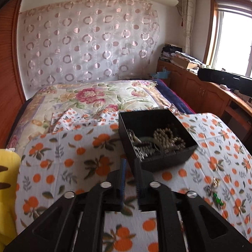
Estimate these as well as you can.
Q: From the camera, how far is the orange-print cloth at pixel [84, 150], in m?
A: Approx. 0.241 m
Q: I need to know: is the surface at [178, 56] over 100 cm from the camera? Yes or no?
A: Yes
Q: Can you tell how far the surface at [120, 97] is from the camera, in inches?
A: Approx. 40.0 in
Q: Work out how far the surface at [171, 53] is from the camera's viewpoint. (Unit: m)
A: Approx. 1.700 m
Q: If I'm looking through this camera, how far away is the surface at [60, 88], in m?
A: Approx. 1.075 m
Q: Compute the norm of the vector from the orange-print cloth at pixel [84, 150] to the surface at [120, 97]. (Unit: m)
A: Approx. 0.831 m
